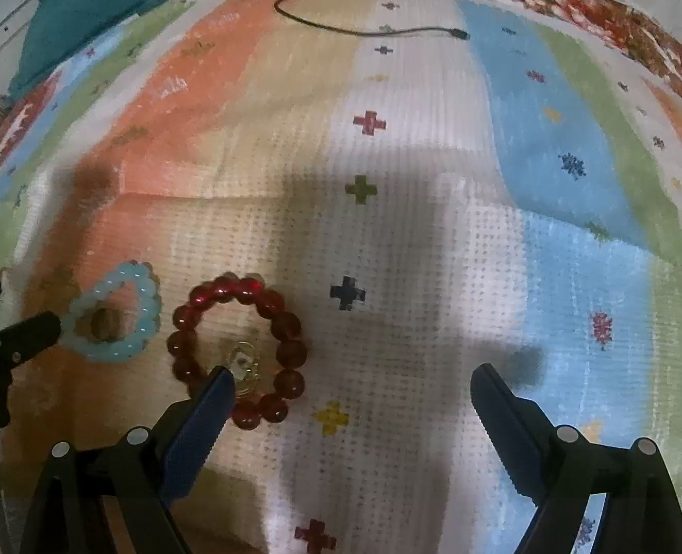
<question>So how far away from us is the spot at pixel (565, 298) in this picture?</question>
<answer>13.2 centimetres</answer>
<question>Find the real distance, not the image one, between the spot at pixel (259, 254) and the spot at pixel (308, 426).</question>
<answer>8.5 centimetres</answer>
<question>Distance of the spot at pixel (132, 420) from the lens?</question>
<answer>12.5 centimetres</answer>
